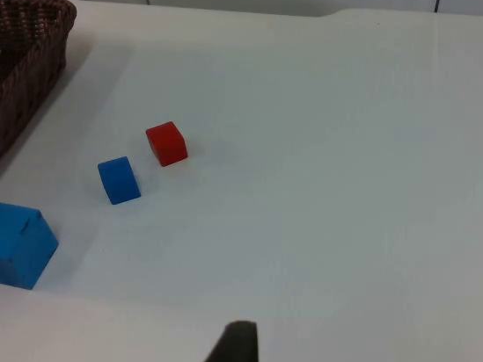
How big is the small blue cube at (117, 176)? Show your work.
Real size ≈ 4.0 cm
Edges: (112, 160), (126, 201)
Size in the image = √((126 - 112)² + (201 - 160)²) = 43 px
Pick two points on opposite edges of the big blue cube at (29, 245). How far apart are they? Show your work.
Real size ≈ 6.8 cm
Edges: (29, 207), (29, 289)
Size in the image = 289 - 207 = 82 px
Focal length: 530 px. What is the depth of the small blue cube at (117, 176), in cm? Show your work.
Depth = focal length · real size / size in the image = 530 · 4.0 / 43 = 49.3 cm
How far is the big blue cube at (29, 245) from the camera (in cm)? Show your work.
Depth = focal length · real size / size in the image = 530 · 6.8 / 82 = 44.0 cm
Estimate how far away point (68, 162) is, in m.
0.549
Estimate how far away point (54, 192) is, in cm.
52.3
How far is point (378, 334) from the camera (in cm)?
41.9
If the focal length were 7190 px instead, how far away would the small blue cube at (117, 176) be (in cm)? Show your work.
Depth = focal length · real size / size in the image = 7190 · 4.0 / 43 = 668.8 cm
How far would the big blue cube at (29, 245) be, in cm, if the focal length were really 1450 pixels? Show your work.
Depth = focal length · real size / size in the image = 1450 · 6.8 / 82 = 120.2 cm
